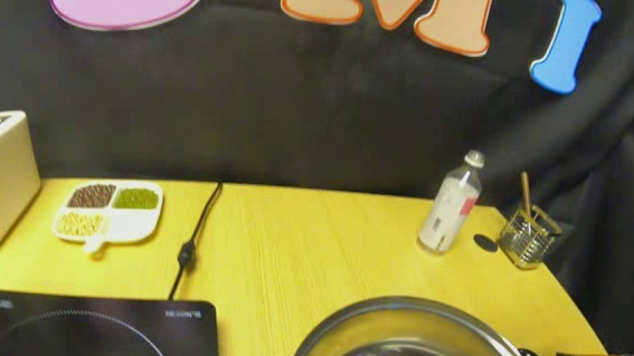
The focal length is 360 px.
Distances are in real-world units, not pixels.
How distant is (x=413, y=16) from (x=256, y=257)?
1.497 feet

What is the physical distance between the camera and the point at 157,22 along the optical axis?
44.3cm

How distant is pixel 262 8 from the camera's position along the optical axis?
1.478 ft

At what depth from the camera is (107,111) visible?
511 millimetres

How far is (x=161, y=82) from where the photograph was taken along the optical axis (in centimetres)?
50.0

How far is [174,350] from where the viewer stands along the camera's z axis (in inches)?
9.90

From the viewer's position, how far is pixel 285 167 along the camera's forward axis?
613mm

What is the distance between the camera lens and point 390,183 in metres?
0.656

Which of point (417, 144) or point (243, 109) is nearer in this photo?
point (243, 109)

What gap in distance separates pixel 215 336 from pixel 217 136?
1.244ft

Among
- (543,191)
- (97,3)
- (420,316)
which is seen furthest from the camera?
(543,191)

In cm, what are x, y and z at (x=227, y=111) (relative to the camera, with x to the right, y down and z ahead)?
(-13.6, -12.3, 54.2)

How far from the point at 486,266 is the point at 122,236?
57.4 cm

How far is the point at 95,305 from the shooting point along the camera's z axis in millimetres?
270

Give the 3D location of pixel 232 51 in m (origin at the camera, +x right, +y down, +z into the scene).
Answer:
(-0.116, -0.216, 0.487)

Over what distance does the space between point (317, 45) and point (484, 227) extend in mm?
494

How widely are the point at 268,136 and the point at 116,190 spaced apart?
0.267 metres

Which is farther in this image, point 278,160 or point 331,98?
point 278,160

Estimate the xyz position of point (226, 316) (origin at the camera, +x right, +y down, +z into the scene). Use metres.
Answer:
(-0.098, 0.171, 0.354)

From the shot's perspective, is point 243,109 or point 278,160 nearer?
point 243,109

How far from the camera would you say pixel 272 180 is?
62.2 centimetres

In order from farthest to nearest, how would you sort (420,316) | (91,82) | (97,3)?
(91,82) > (97,3) > (420,316)

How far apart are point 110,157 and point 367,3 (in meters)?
0.505
